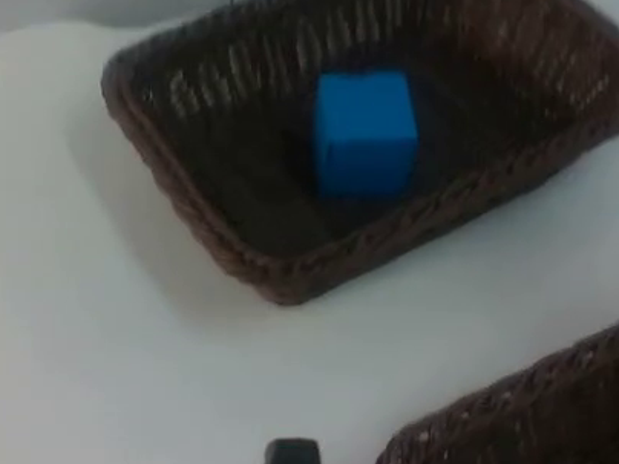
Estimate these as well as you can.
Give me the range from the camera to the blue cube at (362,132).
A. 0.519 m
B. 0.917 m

A

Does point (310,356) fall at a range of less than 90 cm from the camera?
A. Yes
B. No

A

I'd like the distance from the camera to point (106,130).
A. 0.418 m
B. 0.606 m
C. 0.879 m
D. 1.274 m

B

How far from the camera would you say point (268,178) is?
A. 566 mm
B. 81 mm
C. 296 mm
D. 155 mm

A

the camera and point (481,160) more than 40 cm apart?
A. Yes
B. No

A

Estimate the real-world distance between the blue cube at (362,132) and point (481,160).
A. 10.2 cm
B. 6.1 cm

A

